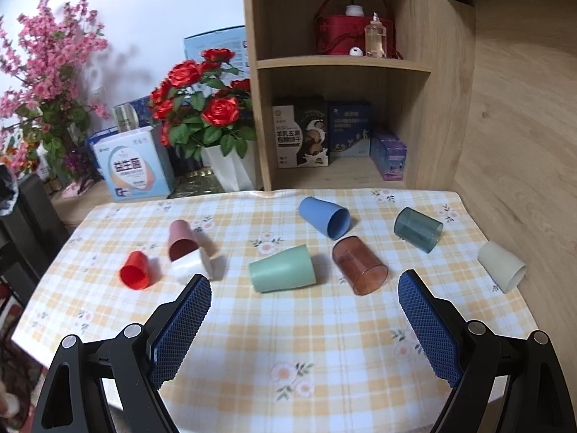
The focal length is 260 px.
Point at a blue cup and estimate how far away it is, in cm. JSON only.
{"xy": [328, 217], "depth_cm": 50.6}
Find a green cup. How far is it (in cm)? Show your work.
Pixel: (289, 270)
Endpoints: (250, 279), (312, 263)
Size in pixels = sqrt((312 - 250)^2 + (279 - 263)^2) = 64 px
True size: about 10.5 cm
Depth = focal length * true size / size in pixels = 260 * 10.5 / 64 = 42.7 cm
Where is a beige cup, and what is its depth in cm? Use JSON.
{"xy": [505, 268], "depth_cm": 36.5}
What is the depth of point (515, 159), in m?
0.391
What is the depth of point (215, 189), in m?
0.786
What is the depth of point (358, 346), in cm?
34.3
